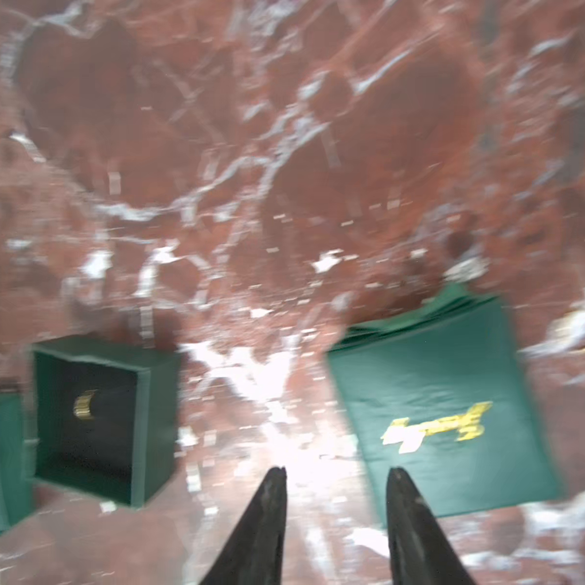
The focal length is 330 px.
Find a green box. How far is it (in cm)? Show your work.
Pixel: (106, 452)
Edges: (37, 418), (177, 424)
Span in the image = √((177 - 37)² + (424 - 418)²) = 140 px
Physical span ≈ 8.7 cm
Depth = focal length · physical span / span in the image = 330 · 8.7 / 140 = 20.5 cm
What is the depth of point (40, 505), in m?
0.25
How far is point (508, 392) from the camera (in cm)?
14.0
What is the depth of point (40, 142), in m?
0.23
